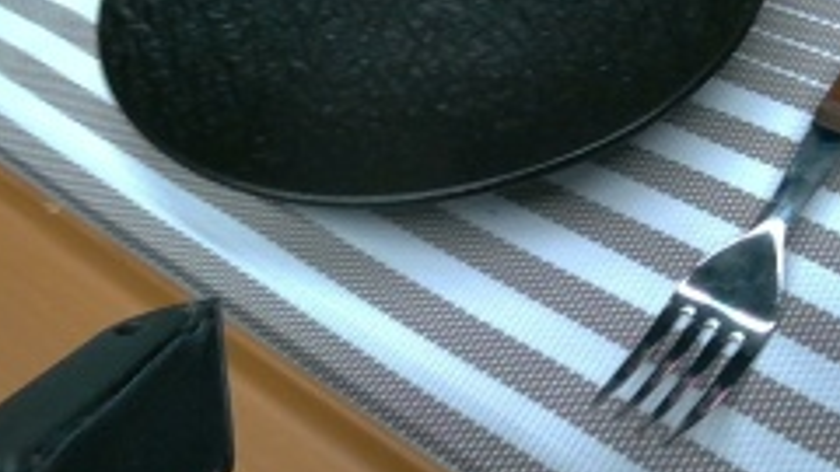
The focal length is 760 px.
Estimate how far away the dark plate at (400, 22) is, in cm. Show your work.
Real span ~ 19.3 cm
Edges: (99, 26), (747, 26)
Span in the image = 747 - 99 = 648 px
Distance = focal length * real span / span in the image = 760 * 19.3 / 648 = 22.6 cm
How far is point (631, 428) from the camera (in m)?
0.171
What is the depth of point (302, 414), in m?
0.174
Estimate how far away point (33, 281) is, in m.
0.207
